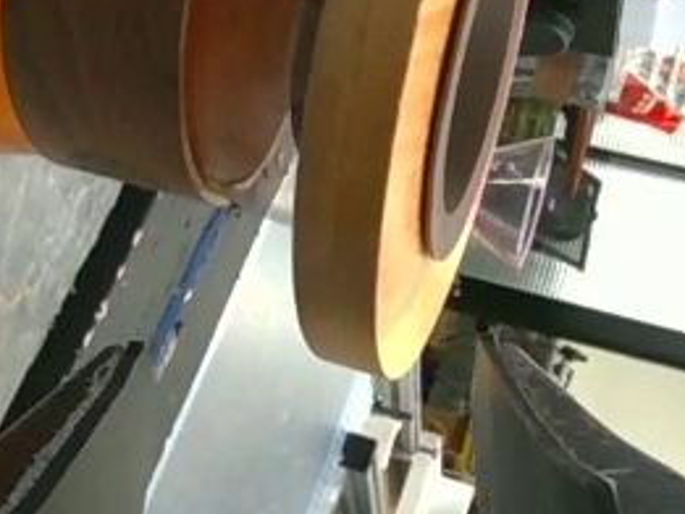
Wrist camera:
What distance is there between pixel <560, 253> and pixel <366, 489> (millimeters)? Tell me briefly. distance from pixel <560, 253> to pixel <366, 489> is roughly 3585 mm
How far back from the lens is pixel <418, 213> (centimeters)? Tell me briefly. Looking through the camera, pixel <418, 213> is about 15.5 cm away.
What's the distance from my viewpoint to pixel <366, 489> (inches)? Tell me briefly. The estimated depth of pixel <366, 489> from the camera is 37.3 in.
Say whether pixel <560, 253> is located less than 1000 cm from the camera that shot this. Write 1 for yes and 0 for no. 1
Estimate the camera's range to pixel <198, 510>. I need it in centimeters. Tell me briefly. In camera coordinates, pixel <198, 510> has a depth of 58.0 cm.
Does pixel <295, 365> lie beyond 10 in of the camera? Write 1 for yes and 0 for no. 1
